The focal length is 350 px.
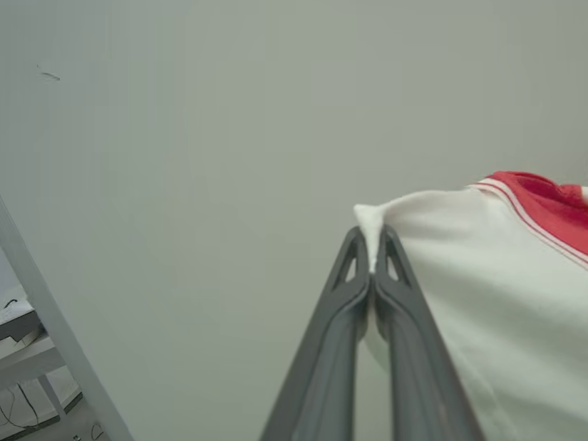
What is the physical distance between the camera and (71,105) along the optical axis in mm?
288

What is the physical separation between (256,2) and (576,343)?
1.145ft

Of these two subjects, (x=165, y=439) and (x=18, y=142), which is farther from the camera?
(x=165, y=439)

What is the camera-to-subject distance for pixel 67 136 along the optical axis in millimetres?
278

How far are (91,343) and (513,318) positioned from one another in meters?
0.315

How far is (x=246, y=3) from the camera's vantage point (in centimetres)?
31.8

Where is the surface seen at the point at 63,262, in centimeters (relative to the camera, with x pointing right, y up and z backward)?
(-16.5, -3.0, -27.9)

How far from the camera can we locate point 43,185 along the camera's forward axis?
26.2 cm

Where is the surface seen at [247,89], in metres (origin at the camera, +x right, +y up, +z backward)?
(-0.043, 0.124, -0.337)

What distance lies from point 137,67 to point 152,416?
31.6 centimetres

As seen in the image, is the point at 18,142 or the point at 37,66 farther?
the point at 37,66

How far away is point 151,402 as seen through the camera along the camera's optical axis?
0.349 metres

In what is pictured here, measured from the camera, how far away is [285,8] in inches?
12.72

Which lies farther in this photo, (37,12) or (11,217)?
(37,12)

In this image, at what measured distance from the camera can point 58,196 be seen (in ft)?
0.874

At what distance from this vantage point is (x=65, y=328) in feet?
0.969

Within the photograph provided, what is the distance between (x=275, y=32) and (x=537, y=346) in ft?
1.067
